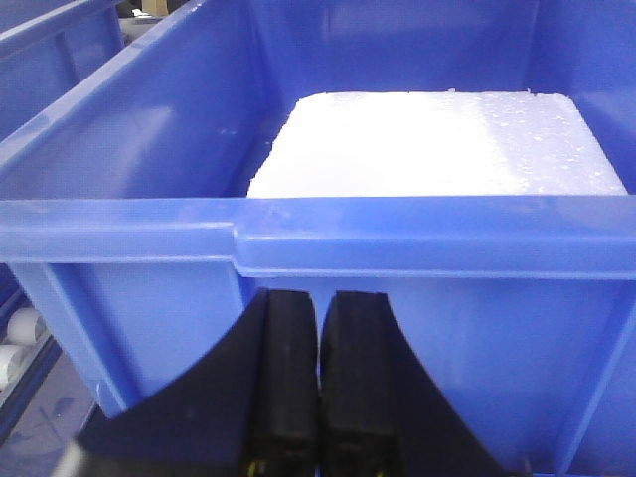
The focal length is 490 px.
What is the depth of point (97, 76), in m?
0.253
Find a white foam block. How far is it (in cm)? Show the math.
Pixel: (437, 144)
Edges: (272, 145), (597, 142)
Span in the image = √((597 - 272)² + (145 - 142)²) = 325 px
True span ≈ 24.5 cm
Depth = focal length × true span / span in the image = 490 × 24.5 / 325 = 36.9 cm
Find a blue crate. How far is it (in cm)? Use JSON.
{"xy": [397, 297], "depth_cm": 16.0}
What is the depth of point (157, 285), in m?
0.168
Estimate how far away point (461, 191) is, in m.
0.319
